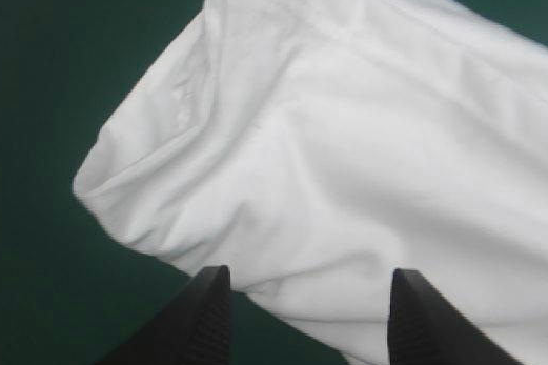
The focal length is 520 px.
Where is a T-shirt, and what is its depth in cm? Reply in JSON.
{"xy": [390, 140], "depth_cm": 23.0}
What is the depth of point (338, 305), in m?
0.23
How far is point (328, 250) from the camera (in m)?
0.23
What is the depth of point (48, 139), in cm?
35.0
